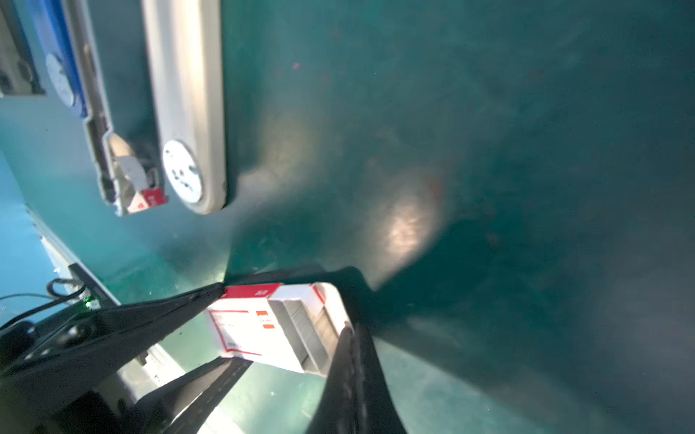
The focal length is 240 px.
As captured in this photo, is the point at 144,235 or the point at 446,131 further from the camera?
the point at 144,235

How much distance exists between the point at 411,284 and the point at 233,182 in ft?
0.28

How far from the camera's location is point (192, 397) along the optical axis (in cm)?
13.8

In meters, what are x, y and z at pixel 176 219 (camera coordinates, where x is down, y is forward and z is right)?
(0.011, 0.152, -0.109)

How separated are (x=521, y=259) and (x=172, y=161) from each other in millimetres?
130

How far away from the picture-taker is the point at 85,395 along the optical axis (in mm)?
118

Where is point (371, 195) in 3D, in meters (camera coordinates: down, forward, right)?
(-0.002, 0.077, 0.007)

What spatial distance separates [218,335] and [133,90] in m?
0.11

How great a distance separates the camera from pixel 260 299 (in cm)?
10.2

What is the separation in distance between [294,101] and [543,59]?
0.214ft

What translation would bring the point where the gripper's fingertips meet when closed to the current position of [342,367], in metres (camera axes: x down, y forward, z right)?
(-0.005, -0.024, -0.001)

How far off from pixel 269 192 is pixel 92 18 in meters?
0.07

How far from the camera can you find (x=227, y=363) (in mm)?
136

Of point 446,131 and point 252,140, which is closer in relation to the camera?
point 446,131

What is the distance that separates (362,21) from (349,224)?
0.183 ft

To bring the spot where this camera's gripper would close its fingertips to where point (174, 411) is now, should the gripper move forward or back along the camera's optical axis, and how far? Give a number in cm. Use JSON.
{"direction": "forward", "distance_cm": 4.2}

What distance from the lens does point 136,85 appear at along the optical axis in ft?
0.26

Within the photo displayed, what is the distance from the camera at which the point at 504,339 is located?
0.232 ft

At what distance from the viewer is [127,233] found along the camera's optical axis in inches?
8.39

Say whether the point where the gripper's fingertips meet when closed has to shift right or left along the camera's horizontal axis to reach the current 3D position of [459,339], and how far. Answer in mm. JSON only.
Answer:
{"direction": "right", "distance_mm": 36}

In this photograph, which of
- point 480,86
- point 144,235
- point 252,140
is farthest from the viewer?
point 144,235

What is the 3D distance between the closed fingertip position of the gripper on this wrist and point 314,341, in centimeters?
1.4

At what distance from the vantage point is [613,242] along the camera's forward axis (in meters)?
0.05

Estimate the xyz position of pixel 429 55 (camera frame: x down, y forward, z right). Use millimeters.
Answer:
(-32, 57, 19)

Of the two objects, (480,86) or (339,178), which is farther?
(339,178)

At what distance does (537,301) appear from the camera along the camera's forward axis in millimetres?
63

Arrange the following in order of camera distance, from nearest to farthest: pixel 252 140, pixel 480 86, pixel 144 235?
pixel 480 86
pixel 252 140
pixel 144 235
